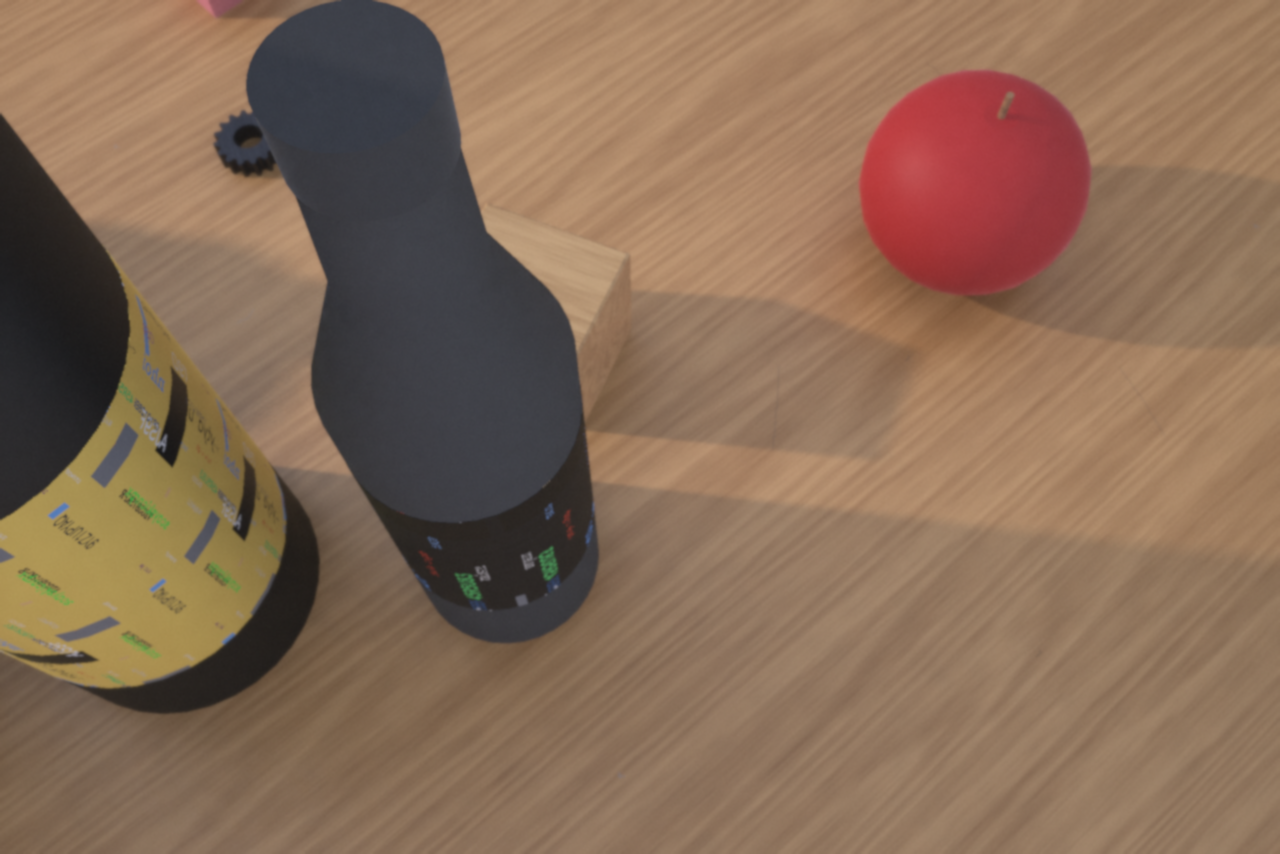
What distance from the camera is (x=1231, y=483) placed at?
0.392 m

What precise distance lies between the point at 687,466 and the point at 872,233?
0.345 feet

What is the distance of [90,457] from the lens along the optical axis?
0.763 ft

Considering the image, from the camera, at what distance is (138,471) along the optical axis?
0.821 feet

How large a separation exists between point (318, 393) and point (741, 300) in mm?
211

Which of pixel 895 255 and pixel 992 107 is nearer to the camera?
pixel 992 107

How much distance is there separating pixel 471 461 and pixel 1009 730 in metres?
0.211

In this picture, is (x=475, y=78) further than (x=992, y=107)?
Yes

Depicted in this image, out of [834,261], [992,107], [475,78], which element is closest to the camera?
[992,107]

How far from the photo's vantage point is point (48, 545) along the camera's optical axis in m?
0.239

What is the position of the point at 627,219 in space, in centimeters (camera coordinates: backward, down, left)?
(-43.8, -8.0, 0.5)

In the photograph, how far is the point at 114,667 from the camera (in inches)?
12.04

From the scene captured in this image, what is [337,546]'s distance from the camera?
383 millimetres

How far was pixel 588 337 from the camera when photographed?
0.361m

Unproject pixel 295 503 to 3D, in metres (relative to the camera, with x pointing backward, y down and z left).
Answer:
(-0.368, 0.025, 0.112)

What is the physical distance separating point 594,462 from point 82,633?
0.567 ft

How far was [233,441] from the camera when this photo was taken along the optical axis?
30.4 centimetres
